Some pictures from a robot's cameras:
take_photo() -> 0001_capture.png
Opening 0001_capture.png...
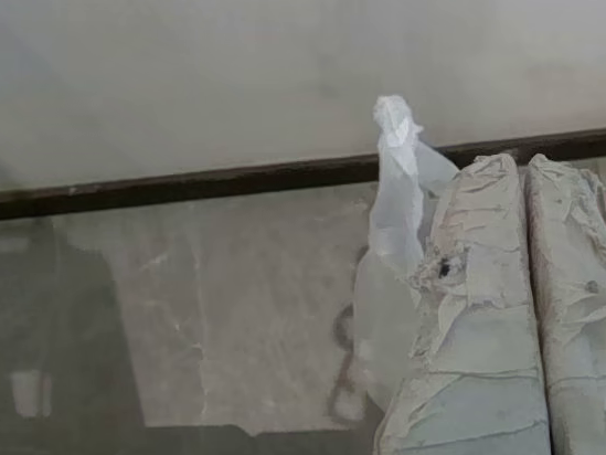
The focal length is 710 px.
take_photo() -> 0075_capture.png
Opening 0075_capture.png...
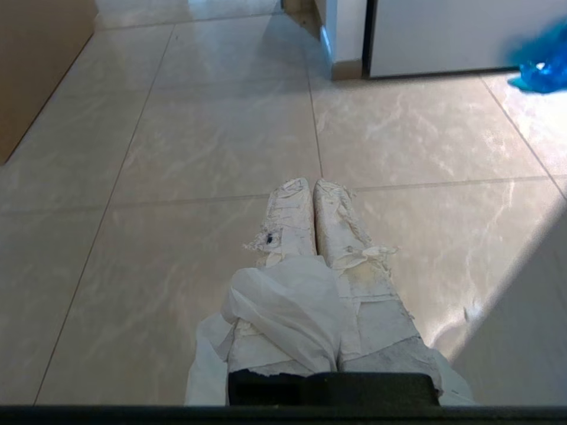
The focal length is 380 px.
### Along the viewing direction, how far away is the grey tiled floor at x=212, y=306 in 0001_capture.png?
0.815 m

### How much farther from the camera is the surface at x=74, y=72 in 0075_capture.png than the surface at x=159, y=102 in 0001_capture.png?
0.909 m

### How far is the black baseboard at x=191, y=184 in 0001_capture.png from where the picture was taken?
0.855 m

